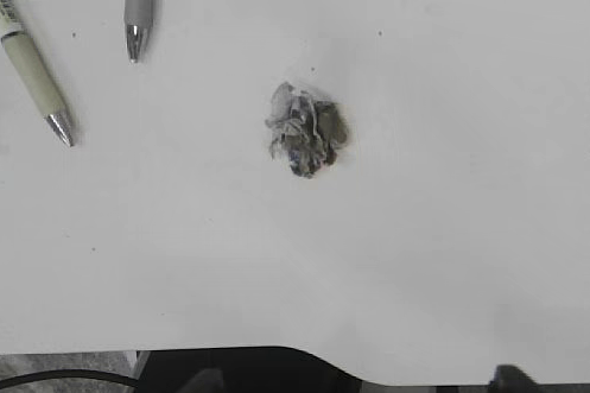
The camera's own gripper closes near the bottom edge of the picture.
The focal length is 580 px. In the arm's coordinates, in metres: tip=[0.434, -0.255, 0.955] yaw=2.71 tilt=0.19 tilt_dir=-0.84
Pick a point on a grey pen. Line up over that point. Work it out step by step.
Grey pen: pixel (21, 52)
Spot straight below the gripper: (406, 197)
Error right in the image ≈ -0.181 m
Error up in the image ≈ 0.062 m
Image right, in the arm's axes = (cos(yaw), sin(yaw)) = (cos(2.71), sin(2.71)) = (-0.908, 0.418)
Image up, in the arm's axes = (-sin(yaw), cos(yaw)) = (-0.418, -0.908)
Move = error right × image right + error up × image up = -0.181 × (-0.908, 0.418) + 0.062 × (-0.418, -0.908) = (0.138, -0.132) m
Goal = tip + move = (0.434, -0.255) + (0.138, -0.132) = (0.572, -0.387) m
Length of the move = √(0.138² + (-0.132)²) = 0.191 m
Lined up already (within 0.02 m)? 0.191 ≥ 0.02, so no
